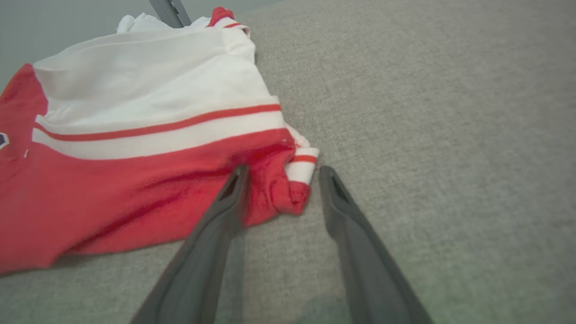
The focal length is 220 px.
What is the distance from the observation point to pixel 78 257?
10.1cm

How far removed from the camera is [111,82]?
0.429ft

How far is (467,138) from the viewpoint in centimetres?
9.2

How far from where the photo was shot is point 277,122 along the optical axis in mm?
100

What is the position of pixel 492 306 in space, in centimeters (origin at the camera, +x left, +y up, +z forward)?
(-6.2, -4.4, 6.1)

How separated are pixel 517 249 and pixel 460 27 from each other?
0.140 m

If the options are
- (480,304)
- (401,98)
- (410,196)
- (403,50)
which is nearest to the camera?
(480,304)

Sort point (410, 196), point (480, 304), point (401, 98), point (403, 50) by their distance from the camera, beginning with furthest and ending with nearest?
point (403, 50) → point (401, 98) → point (410, 196) → point (480, 304)

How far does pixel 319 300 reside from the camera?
0.071 metres

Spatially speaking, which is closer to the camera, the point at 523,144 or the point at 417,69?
the point at 523,144

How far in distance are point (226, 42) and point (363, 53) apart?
9.5 cm

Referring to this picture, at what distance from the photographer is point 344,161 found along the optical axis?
3.85 inches

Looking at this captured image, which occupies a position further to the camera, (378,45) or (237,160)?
(378,45)

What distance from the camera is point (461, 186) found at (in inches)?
3.21

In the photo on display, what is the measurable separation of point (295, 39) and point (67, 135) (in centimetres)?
16.0

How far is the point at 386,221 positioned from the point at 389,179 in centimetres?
1.8

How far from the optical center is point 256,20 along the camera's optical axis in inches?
8.81

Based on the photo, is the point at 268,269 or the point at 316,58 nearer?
the point at 268,269

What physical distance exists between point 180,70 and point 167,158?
0.070 m

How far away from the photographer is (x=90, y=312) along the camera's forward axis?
3.32 inches

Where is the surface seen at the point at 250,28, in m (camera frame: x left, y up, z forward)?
(0.034, 0.127, 0.210)

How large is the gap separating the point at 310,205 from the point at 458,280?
0.054 m

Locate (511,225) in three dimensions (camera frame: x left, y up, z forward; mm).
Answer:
(-78, -23, 71)
